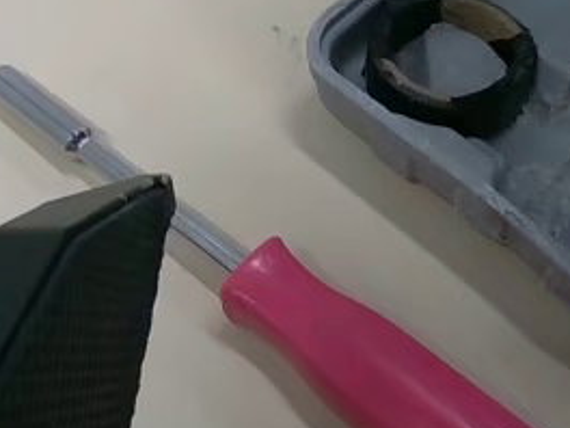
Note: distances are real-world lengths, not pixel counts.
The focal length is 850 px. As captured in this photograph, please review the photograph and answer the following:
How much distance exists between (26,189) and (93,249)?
0.155 meters

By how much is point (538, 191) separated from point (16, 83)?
139mm

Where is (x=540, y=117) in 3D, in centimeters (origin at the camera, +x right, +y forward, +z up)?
(6.4, 20.6, 2.4)

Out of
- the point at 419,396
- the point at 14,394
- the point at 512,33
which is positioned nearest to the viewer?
the point at 14,394

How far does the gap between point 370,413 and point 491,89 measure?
0.079m

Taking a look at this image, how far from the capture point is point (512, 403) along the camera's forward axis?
0.181 meters

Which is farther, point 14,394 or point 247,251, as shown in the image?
point 247,251

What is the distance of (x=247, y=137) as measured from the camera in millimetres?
228

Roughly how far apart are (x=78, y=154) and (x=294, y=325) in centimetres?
7.9

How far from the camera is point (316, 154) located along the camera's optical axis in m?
0.221

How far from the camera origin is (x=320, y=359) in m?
0.175

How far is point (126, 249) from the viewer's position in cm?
9.0

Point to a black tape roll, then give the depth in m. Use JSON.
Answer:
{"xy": [450, 61], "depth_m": 0.212}

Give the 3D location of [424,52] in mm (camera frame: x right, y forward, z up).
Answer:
(36, 214, 42)

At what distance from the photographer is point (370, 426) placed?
0.550ft

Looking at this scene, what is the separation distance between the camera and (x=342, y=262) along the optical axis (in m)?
0.204

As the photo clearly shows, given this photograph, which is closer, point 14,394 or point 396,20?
point 14,394

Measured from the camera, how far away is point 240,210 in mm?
216
